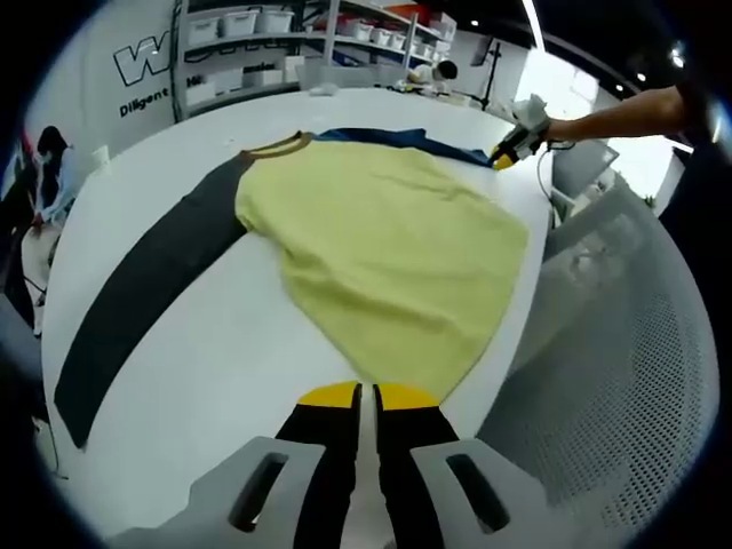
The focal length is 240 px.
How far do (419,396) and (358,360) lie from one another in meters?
0.071

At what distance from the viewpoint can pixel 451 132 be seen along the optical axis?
0.615 metres

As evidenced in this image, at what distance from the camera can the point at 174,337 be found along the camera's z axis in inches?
5.44

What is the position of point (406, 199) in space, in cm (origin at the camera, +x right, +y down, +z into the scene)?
(4.4, -9.1, 28.7)

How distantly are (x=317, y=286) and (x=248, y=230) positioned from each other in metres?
0.105

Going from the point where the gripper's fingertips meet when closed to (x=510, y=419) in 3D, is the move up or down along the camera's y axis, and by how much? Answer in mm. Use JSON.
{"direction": "down", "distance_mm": 55}

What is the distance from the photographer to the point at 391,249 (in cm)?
22.4

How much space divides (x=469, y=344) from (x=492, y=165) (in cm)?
44.3

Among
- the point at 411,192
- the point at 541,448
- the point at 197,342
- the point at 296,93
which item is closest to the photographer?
the point at 541,448

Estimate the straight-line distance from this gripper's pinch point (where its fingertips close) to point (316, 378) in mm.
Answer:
41

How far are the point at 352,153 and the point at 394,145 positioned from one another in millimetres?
96

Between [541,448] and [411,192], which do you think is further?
[411,192]

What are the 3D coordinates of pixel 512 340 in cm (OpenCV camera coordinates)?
(12.2, 5.7, 17.8)

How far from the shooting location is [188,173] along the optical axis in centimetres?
30.0

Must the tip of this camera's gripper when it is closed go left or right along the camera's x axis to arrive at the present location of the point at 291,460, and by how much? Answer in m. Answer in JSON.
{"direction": "left", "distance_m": 0.020}

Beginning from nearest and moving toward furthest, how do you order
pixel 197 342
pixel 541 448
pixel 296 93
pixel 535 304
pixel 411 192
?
pixel 541 448
pixel 197 342
pixel 535 304
pixel 411 192
pixel 296 93

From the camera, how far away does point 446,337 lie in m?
0.174

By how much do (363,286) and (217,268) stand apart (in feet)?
0.434

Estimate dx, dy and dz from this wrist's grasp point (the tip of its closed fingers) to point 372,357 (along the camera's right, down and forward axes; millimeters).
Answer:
(3, 6, 34)

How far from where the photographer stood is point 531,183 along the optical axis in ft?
1.470

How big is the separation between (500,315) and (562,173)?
114.3 centimetres

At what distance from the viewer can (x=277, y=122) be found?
489 mm

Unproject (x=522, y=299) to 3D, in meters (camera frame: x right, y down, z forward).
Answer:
(0.152, 0.025, 0.210)

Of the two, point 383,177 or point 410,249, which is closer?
point 410,249

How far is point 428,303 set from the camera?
191mm

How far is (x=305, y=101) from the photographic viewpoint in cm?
73.2

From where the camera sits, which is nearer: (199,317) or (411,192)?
(199,317)
